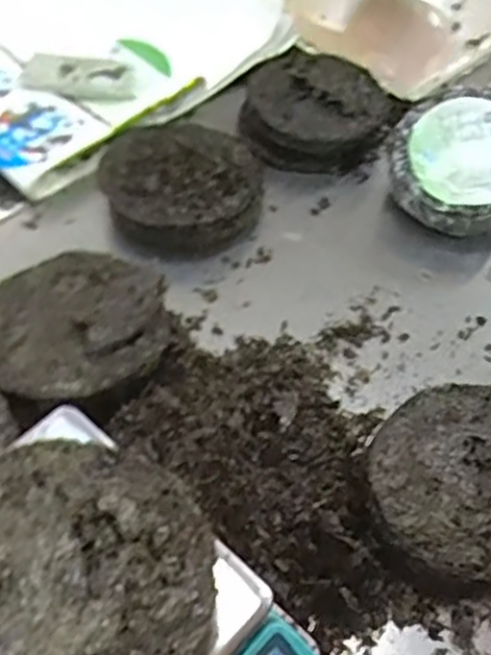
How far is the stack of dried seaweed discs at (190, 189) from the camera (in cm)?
95.6
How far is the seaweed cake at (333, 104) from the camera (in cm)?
108.7
